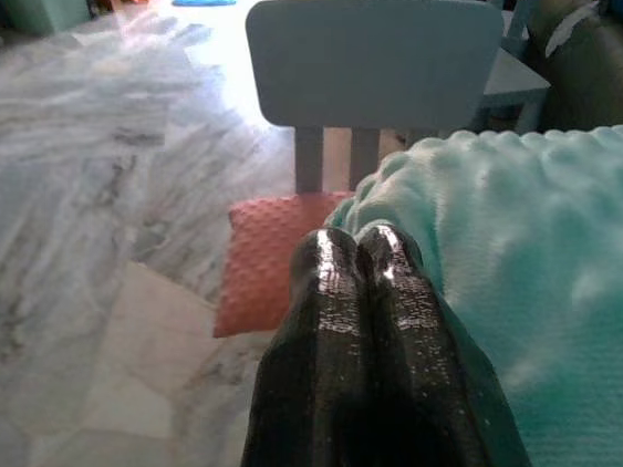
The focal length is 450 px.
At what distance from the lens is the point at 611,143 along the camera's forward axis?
14.4 centimetres

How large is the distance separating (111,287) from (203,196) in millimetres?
383

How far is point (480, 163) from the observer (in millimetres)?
132

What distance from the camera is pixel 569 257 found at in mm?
103

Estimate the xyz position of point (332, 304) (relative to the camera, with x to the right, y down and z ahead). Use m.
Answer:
(0.003, 0.011, 0.069)

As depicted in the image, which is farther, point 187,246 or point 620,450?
point 187,246

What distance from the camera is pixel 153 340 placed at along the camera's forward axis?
1019 mm

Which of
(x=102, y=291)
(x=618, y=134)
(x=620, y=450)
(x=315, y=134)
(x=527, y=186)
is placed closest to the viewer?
(x=620, y=450)

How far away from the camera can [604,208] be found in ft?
0.376

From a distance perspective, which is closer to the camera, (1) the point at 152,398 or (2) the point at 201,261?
(1) the point at 152,398

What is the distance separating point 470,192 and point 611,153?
5.4 cm

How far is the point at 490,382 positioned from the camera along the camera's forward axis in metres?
0.061

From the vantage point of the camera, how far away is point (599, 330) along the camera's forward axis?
3.55 inches

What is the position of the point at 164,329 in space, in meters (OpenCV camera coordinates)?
(-0.334, 0.216, 1.039)

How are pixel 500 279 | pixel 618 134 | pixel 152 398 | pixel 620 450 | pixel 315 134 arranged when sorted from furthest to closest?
pixel 152 398
pixel 315 134
pixel 618 134
pixel 500 279
pixel 620 450

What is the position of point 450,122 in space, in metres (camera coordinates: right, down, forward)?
(0.230, -0.184, 0.728)

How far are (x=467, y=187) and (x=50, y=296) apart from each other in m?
1.207

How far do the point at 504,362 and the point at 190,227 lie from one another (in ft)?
4.086

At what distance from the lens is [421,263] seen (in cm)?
8.6

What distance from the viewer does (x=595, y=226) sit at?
0.109 m

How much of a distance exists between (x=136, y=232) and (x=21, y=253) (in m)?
0.291

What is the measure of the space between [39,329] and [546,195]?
46.12 inches

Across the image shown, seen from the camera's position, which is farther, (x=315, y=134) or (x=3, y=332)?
(x=3, y=332)
